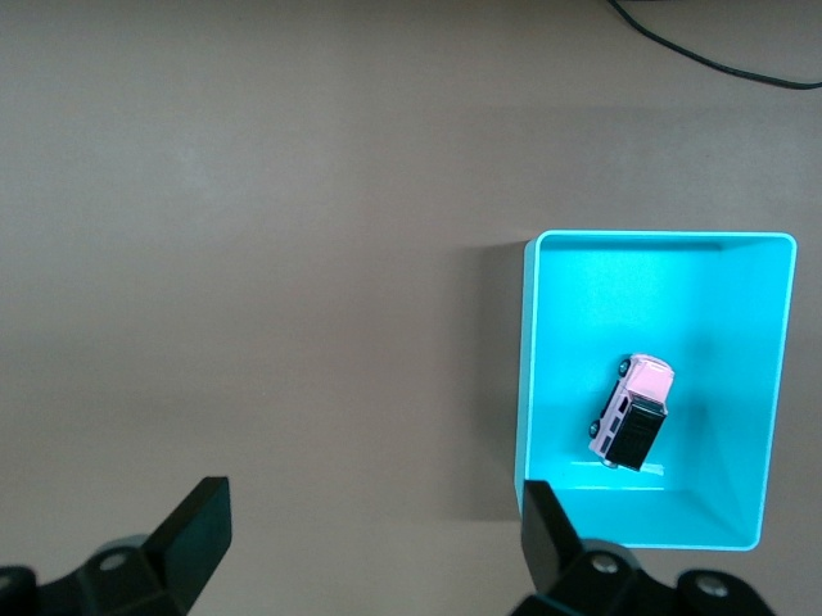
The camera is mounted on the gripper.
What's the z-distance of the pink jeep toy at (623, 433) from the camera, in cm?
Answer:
50.2 cm
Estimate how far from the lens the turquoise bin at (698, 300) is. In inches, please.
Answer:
21.2 in
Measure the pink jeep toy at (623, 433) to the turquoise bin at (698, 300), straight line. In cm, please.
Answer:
17.0 cm
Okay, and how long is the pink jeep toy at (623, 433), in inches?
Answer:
4.8 in
